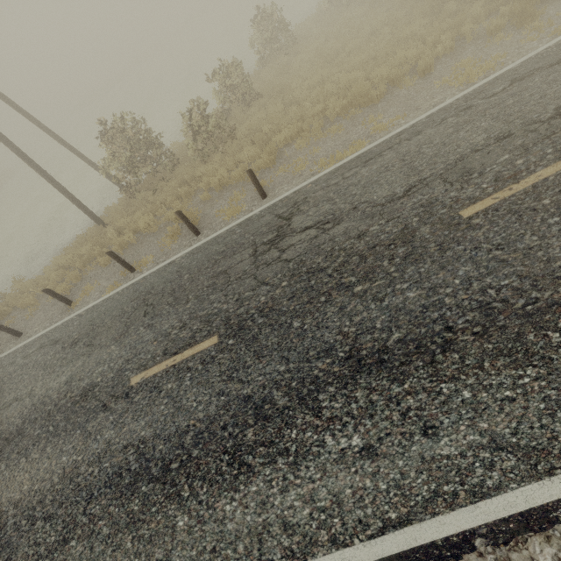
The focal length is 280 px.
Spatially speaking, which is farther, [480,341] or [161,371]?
[161,371]

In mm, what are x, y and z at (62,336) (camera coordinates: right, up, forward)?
(-6619, -1691, 8523)

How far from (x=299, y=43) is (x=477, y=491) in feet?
62.0

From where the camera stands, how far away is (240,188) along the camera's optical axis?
376 inches

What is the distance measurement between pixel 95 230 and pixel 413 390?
13725 mm

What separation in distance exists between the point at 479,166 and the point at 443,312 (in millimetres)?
3308

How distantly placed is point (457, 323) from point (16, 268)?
68.7ft

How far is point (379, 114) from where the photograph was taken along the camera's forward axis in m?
8.59

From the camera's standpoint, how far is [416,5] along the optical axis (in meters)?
11.7

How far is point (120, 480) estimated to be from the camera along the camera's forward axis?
490cm

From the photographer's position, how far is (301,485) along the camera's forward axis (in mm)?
3781

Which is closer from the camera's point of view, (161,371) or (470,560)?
(470,560)

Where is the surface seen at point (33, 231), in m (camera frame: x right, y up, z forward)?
(-16.59, 3.27, 18.86)

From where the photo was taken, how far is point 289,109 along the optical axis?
458 inches

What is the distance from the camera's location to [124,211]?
1194 cm

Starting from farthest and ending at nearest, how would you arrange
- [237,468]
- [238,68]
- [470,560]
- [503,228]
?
[238,68] > [503,228] > [237,468] > [470,560]

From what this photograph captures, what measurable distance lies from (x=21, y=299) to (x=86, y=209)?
443cm

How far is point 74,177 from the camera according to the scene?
23391 mm

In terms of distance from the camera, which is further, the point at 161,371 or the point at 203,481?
the point at 161,371

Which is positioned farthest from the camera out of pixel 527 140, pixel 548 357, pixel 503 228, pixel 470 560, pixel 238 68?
pixel 238 68

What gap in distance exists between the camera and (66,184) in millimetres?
23234

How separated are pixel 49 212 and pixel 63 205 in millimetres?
1557
